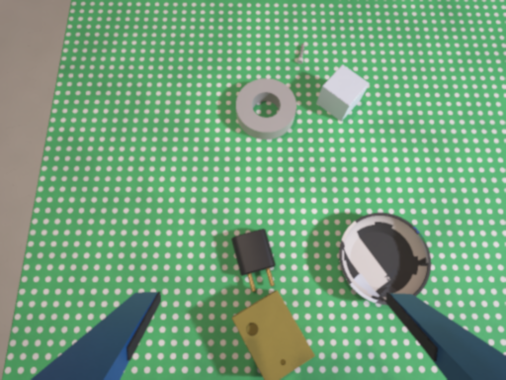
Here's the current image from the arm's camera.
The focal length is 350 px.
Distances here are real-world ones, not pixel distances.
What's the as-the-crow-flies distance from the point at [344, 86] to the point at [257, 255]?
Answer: 20.2 cm
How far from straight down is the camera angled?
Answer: 17°
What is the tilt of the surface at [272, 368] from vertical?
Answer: 90°
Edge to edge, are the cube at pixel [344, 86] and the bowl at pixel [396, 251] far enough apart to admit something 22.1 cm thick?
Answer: No
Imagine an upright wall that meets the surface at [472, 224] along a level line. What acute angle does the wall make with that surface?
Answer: 90°
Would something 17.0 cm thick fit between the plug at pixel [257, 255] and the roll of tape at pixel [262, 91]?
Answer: No
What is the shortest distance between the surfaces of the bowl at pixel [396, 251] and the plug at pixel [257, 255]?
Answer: 6.2 cm
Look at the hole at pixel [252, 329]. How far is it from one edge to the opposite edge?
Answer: 1.1 cm
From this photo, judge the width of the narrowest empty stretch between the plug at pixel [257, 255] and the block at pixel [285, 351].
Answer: 0.5 cm
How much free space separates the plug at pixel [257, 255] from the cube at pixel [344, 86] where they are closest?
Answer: 15.7 cm
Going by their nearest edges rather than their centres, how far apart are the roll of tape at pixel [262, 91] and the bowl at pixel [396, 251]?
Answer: 12.4 cm
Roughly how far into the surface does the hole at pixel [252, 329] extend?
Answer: 0.6 cm
